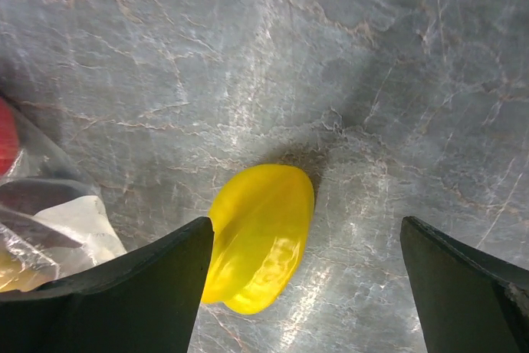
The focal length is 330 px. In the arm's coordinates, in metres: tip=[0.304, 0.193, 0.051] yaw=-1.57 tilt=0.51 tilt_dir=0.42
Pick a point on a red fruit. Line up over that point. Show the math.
Red fruit: pixel (3, 143)
Where the gripper would land: (324, 183)
Error right in the image: about -0.189 m
Error up in the image: about 0.018 m
Image right, in the arm's axes = (cos(yaw), sin(yaw)) = (cos(-1.57), sin(-1.57)) = (0.001, -1.000)
Image up, in the arm's axes = (-sin(yaw), cos(yaw)) = (1.000, 0.001)
Move = error right * image right + error up * image up = -0.189 * (0.001, -1.000) + 0.018 * (1.000, 0.001) = (0.018, 0.189) m
New position = tip + move = (0.304, 0.193) + (0.018, 0.189) = (0.322, 0.382) m
Distance to move = sqrt(0.018^2 + 0.189^2) = 0.190 m
Already lined up (within 0.02 m)? 0.190 >= 0.02, so no
